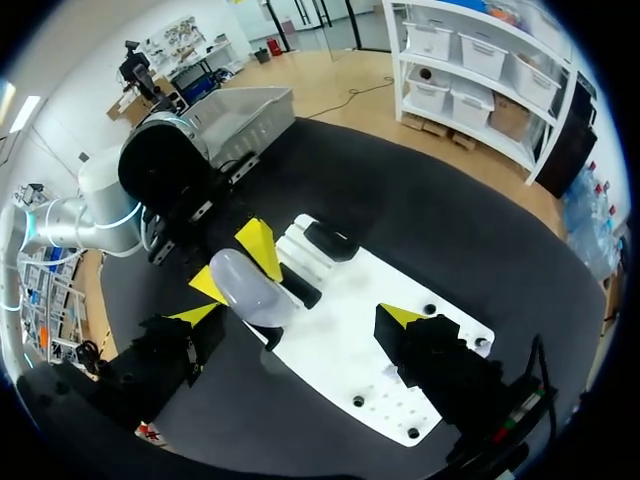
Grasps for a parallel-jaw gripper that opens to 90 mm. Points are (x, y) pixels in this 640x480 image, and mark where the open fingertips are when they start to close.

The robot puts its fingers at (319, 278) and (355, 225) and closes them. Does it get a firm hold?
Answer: Yes

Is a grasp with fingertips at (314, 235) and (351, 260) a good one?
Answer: No

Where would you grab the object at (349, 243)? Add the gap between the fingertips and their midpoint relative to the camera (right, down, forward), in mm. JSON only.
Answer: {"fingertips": [[319, 264], [344, 231]], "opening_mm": 49, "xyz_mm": [29, 16, 240]}

